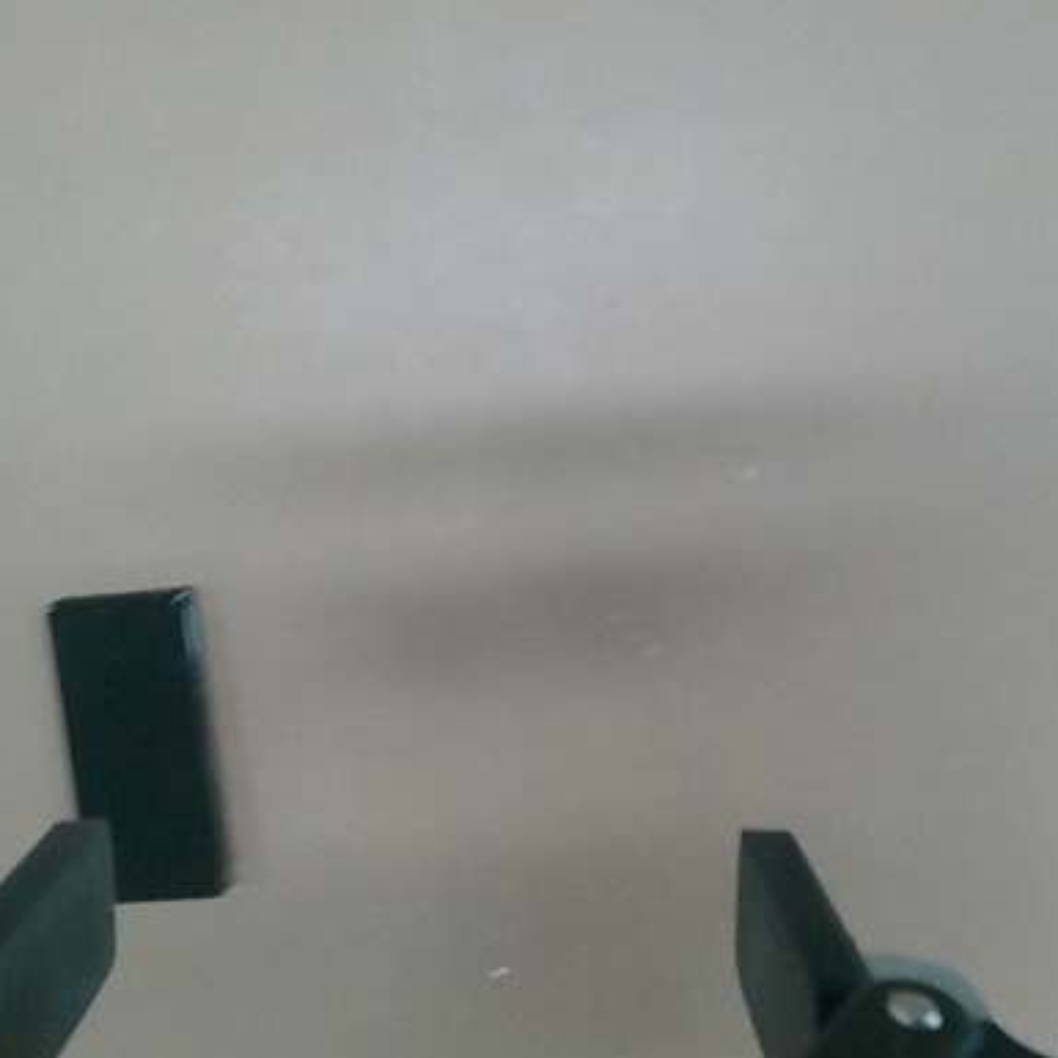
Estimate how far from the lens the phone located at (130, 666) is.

52.7 cm

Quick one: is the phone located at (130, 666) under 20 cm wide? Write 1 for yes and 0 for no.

1

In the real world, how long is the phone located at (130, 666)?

16.3 cm

